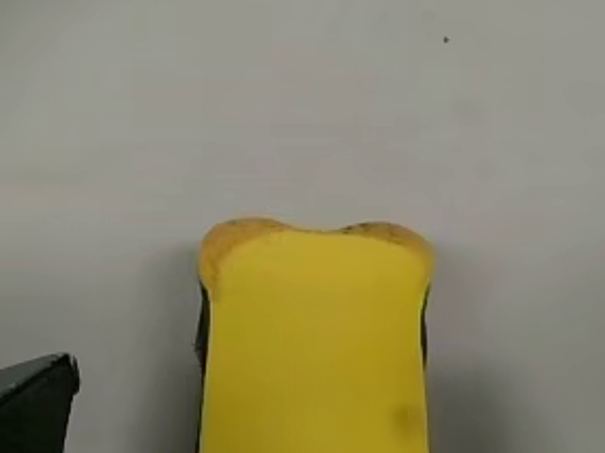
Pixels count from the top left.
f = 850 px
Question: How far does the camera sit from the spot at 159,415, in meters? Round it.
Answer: 0.13

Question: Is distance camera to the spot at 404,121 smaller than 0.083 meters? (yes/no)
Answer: No.

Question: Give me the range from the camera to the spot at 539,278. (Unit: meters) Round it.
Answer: 0.15

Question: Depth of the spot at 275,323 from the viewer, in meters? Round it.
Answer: 0.12

